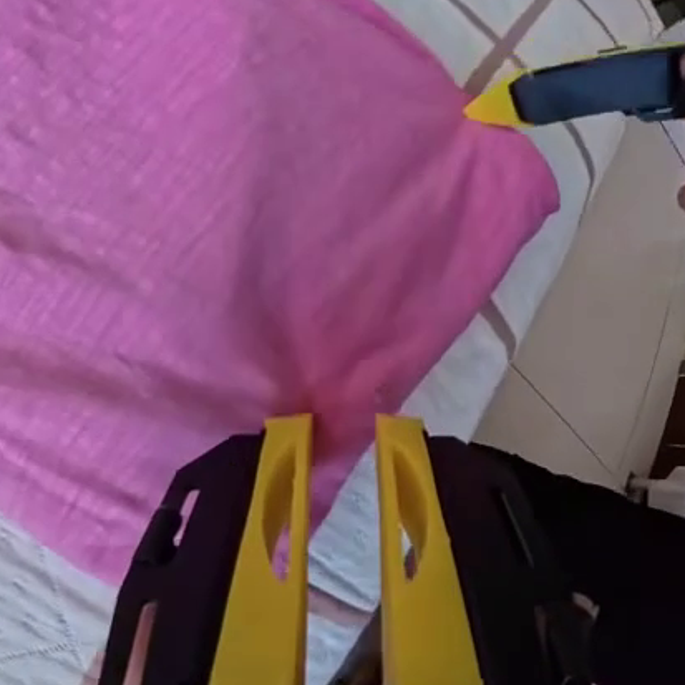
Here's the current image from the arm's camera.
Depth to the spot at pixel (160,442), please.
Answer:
165mm.
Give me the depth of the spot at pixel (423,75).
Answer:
234mm.
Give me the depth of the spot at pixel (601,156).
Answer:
384mm.
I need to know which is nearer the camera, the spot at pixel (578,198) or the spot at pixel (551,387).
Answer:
The spot at pixel (578,198).
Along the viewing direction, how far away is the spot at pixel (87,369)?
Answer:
156mm.
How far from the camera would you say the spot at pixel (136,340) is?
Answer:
166mm.
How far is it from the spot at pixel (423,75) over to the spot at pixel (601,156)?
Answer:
246mm.
